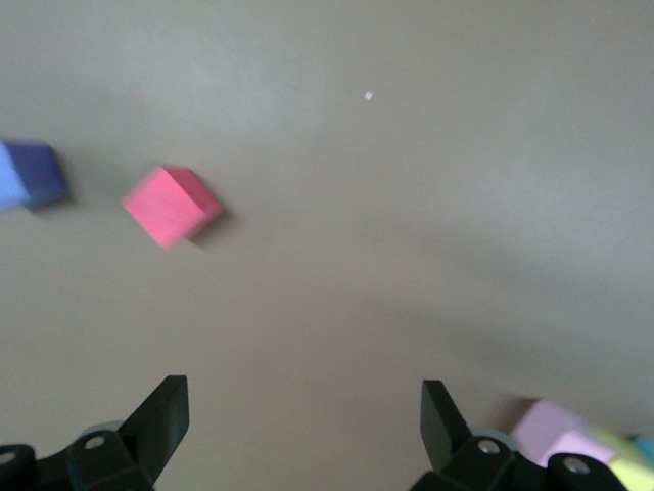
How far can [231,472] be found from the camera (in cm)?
53.3

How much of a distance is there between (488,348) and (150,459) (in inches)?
17.27

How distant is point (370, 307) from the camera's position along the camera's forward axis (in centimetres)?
47.3

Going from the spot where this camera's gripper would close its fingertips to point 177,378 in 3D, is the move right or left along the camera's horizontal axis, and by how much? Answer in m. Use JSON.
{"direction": "left", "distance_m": 0.046}

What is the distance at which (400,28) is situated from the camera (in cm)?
40.6

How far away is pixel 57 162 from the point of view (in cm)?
45.4

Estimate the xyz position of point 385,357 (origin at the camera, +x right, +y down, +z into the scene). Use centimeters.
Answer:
(6.8, 13.2, 48.7)

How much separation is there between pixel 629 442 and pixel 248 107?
2.030 ft

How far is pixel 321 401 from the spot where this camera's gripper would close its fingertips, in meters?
0.363

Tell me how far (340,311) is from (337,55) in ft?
0.933

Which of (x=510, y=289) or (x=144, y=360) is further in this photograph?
(x=144, y=360)

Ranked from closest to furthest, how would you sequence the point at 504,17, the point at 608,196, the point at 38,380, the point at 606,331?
the point at 504,17 → the point at 608,196 → the point at 606,331 → the point at 38,380

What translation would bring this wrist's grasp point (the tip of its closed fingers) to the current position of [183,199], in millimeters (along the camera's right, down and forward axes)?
(-137, -112, 231)

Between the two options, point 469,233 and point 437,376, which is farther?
point 437,376

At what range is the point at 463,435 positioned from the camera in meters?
0.114

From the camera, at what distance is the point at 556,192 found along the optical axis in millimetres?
435

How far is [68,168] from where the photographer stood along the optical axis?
454mm

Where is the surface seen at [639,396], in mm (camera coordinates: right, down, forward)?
(381, 180, 484)

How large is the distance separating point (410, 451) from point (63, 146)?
563 millimetres

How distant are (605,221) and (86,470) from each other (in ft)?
1.673

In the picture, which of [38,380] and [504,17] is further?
[38,380]

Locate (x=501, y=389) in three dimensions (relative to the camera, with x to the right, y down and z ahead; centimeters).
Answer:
(21.3, 17.3, 49.0)

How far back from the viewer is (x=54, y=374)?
1.686 ft

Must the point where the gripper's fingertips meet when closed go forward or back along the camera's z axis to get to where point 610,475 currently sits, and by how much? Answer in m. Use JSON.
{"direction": "back", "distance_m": 0.070}

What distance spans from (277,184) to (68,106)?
0.249 metres

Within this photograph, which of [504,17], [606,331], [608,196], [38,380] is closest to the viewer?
[504,17]

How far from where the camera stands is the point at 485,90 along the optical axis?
415 millimetres
